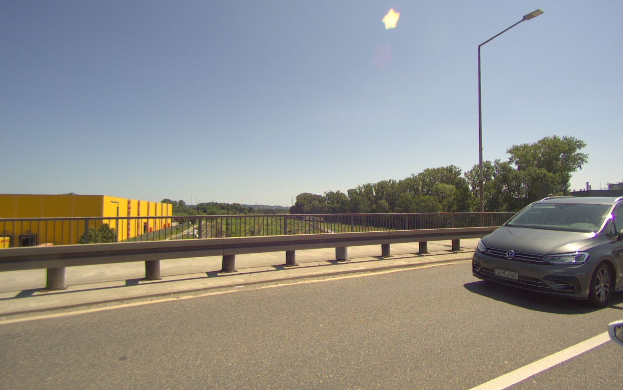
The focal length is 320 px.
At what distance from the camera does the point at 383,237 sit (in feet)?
25.5

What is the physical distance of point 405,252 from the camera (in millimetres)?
8587

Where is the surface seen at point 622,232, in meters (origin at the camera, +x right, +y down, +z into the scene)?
(5.05, 0.56, 5.24)

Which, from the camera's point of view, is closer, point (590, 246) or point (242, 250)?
point (590, 246)

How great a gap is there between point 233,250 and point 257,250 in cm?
48

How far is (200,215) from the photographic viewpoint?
8.49 m

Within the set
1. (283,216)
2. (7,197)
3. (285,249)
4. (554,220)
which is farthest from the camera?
(7,197)

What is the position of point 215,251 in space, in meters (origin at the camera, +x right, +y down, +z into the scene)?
(-1.77, 0.94, 5.75)

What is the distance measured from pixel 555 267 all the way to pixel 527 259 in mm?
401

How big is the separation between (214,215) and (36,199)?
305ft

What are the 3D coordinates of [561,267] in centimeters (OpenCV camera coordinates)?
(379, 104, 488)

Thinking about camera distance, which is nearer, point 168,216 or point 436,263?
point 436,263

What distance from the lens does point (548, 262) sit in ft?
16.5

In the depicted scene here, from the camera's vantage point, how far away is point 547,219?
23.1ft

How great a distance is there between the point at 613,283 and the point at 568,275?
85 centimetres

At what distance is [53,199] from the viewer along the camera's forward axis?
254 ft

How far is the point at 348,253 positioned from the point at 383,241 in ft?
3.56

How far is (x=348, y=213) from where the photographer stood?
10909 millimetres

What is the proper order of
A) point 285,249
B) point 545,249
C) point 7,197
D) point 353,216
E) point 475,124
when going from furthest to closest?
point 7,197, point 475,124, point 353,216, point 285,249, point 545,249

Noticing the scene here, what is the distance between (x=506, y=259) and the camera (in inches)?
217

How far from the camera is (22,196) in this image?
249ft

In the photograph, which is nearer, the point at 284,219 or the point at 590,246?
the point at 590,246

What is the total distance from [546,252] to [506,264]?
2.25ft
